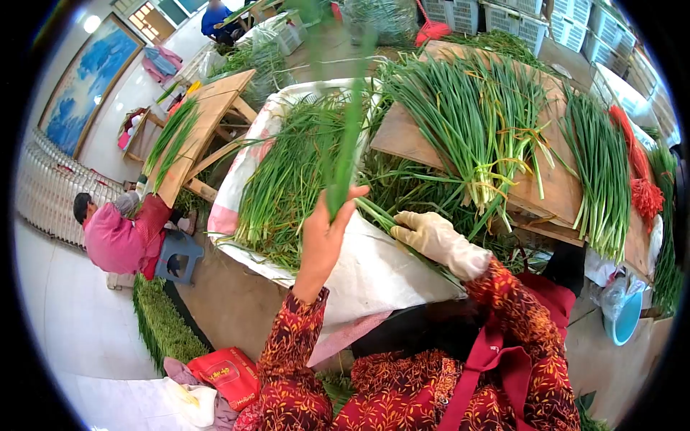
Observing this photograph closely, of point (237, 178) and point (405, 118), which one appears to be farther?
point (237, 178)

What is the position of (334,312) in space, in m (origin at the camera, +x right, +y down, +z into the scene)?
(-0.034, 0.177, 0.369)

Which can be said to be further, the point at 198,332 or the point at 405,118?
the point at 198,332

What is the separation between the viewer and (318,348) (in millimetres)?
384

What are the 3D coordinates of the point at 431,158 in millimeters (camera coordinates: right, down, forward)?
(145, -103, 382)

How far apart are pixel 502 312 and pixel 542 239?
0.607 m

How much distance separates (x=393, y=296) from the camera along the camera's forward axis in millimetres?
345

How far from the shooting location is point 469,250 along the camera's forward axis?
0.267 metres

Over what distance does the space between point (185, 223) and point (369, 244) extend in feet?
4.483

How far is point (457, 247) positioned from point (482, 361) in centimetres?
15.7

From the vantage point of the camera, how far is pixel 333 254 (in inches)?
10.78

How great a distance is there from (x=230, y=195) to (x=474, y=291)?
2.477 feet

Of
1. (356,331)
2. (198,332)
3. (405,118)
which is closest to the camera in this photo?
(356,331)

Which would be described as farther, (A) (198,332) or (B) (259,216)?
(A) (198,332)

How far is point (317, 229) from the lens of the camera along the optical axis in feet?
0.873

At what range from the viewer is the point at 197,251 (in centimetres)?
110.9

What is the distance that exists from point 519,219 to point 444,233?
240 millimetres

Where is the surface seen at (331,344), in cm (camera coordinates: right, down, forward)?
(-4.0, 24.8, 36.9)

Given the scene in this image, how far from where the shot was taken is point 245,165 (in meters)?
0.724

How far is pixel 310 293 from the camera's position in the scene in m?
0.269

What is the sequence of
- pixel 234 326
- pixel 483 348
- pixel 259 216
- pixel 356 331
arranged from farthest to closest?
pixel 234 326 → pixel 259 216 → pixel 356 331 → pixel 483 348

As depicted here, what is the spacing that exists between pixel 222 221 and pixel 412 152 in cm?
63.9

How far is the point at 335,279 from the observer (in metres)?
0.375
